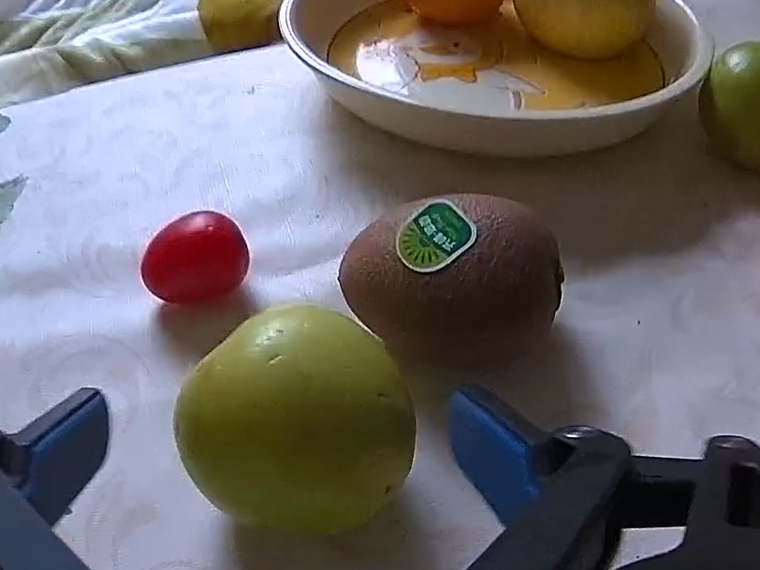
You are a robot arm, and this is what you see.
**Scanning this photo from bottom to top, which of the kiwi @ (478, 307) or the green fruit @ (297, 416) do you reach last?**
the kiwi

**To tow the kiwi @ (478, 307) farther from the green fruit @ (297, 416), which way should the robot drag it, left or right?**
right

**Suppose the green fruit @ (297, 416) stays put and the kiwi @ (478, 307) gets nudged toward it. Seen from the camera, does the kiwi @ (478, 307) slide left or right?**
left

